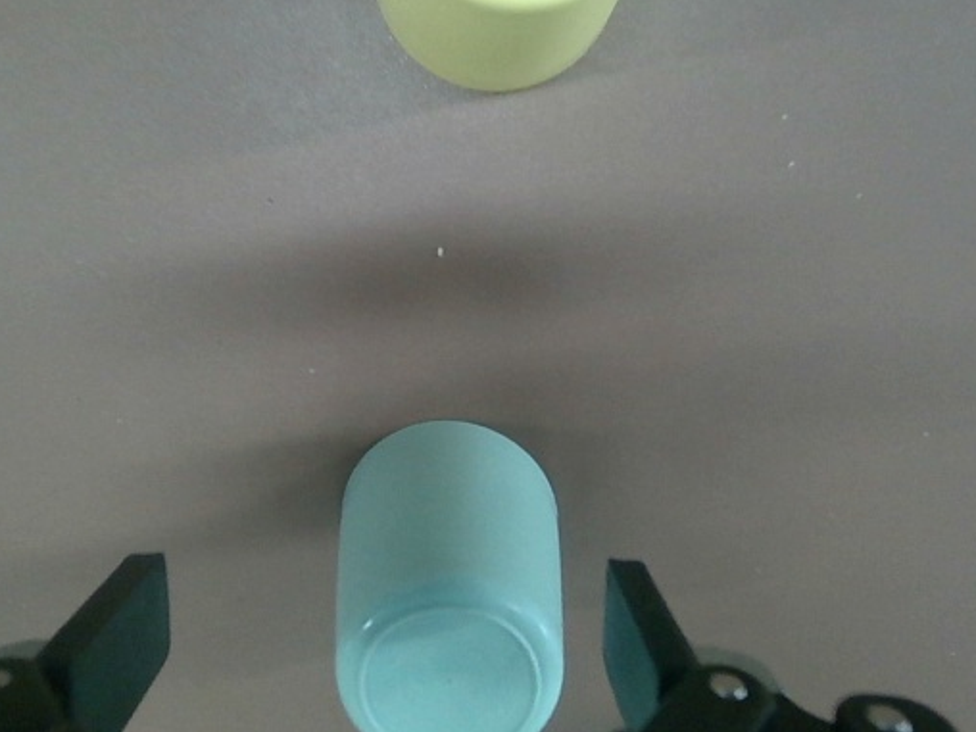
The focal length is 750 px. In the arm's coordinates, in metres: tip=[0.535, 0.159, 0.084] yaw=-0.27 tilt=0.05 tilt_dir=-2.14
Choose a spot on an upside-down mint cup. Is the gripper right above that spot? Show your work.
Upside-down mint cup: pixel (446, 594)
Where the gripper would land: (407, 477)
Offset right in the picture ≈ 0.011 m
Offset up in the picture ≈ -0.011 m
Picture right, in the arm's axes = (cos(yaw), sin(yaw)) = (cos(-0.27), sin(-0.27)) = (0.964, -0.267)
Picture up, in the arm's axes = (-sin(yaw), cos(yaw)) = (0.267, 0.964)
Move = offset right * picture right + offset up * picture up = 0.011 * (0.964, -0.267) + (-0.011) * (0.267, 0.964) = (0.008, -0.014) m
New position = tip + move = (0.535, 0.159) + (0.008, -0.014) = (0.543, 0.145) m
Distance to move = sqrt(0.008^2 + (-0.014)^2) = 0.016 m
Lined up (within 0.02 m)? 0.016 < 0.02, so yes
